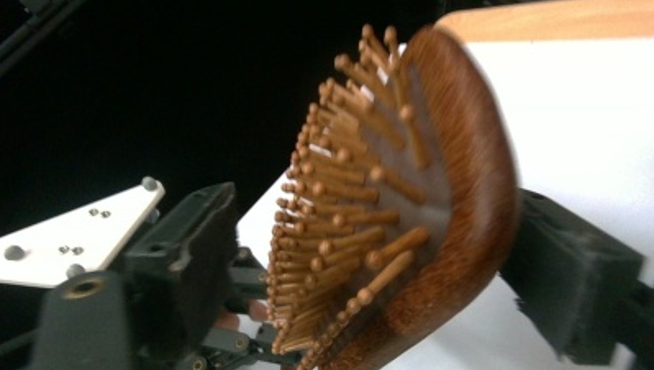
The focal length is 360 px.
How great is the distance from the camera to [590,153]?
25.7cm

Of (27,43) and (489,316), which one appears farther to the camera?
(27,43)

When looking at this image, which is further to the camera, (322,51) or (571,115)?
(322,51)

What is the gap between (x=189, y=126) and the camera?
1.078 meters

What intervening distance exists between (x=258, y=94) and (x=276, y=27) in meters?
0.217

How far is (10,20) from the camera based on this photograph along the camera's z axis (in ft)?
2.597

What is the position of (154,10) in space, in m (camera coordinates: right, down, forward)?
(-0.454, -0.461, 0.933)

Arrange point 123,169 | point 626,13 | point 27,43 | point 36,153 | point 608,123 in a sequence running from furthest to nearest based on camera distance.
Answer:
point 123,169, point 36,153, point 27,43, point 626,13, point 608,123

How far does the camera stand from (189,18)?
98.7 centimetres

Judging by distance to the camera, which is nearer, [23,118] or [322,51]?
[23,118]

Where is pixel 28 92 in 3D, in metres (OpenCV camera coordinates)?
(-0.718, -0.223, 0.846)

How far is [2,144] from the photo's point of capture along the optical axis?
85.4 centimetres

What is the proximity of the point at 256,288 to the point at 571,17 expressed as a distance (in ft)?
1.391

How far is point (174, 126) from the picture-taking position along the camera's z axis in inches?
41.54

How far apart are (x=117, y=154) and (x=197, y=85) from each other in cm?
30.1

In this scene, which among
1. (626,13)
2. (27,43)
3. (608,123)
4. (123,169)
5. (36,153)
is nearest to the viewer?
(608,123)

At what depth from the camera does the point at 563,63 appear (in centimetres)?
32.4

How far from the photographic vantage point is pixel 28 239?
0.154 meters

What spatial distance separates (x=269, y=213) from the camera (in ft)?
1.447

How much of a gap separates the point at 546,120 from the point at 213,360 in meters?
0.309

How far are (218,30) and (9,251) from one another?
103.1 cm

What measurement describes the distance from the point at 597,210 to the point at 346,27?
117.4 cm

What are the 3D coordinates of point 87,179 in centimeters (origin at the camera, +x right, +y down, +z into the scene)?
(-66.5, -1.6, 97.7)
